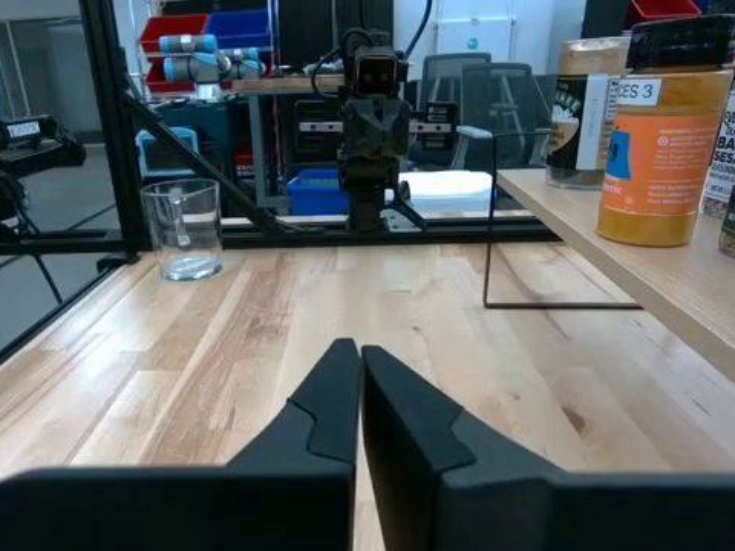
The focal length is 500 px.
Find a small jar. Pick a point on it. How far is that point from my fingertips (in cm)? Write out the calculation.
Where the fingertips would meet: pixel (361, 364), depth: about 10.9 cm
Small jar: pixel (594, 55), depth: about 36.4 cm
Forward = object depth - fingertip depth = 36.4 - 10.9 = 25.5 cm
Right of the fingertips: about 19.8 cm
Down from the fingertips: about -18.4 cm
Distance = sqrt(forward^2 + right^2 + down^2) = sqrt(25.5^2 + 19.8^2 + (-18.4)^2) = 37.2 cm
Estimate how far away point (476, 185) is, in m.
1.824
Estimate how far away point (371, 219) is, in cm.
75.3
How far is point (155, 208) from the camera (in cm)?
62.6
